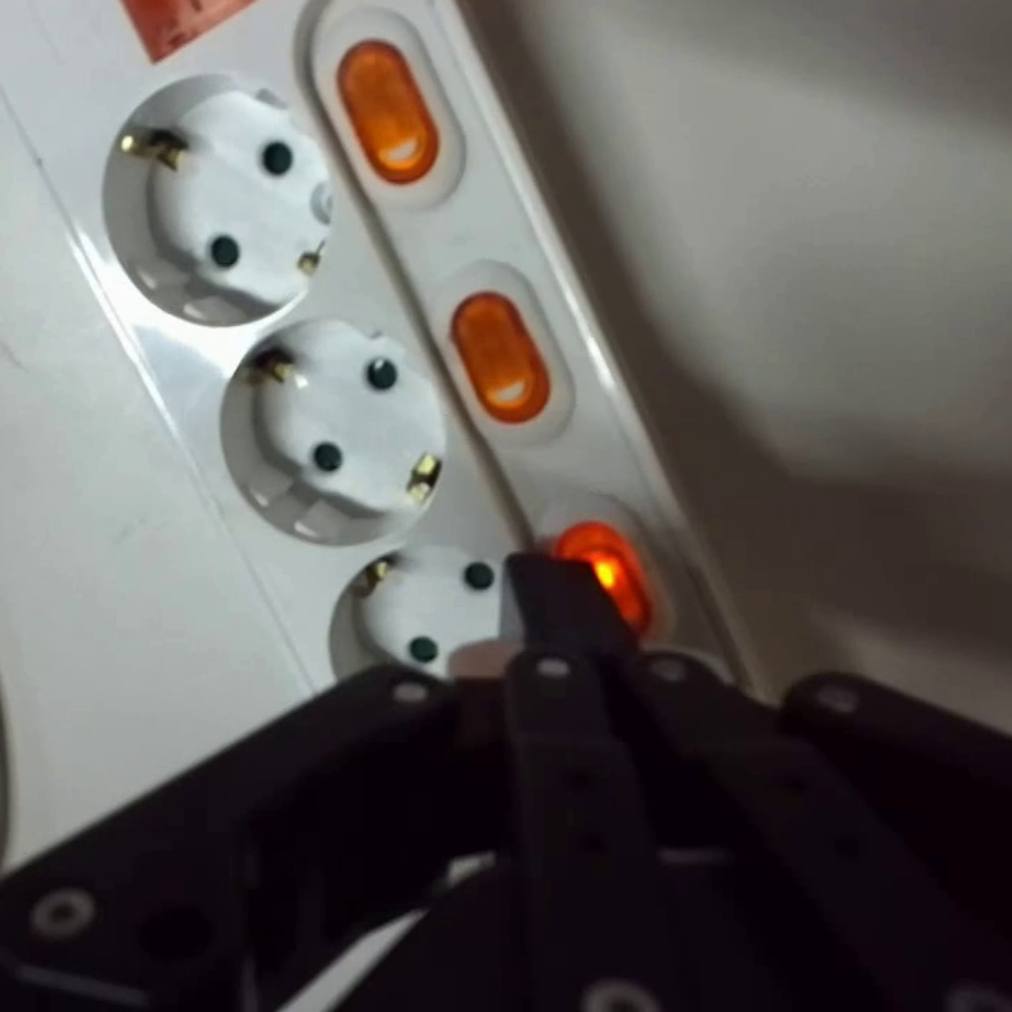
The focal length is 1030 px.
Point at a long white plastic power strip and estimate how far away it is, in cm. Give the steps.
Position in the image: (273, 142)
Edge pixels: (174, 429), (556, 232)
Apparent size = √((556 - 174)² + (429 - 232)²) = 430 px
True size ≈ 7.6 cm
Distance from the camera = focal length · true size / apparent size = 1030 · 7.6 / 430 = 18.2 cm
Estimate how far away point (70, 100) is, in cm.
17.4
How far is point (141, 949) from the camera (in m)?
0.085
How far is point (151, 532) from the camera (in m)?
0.231
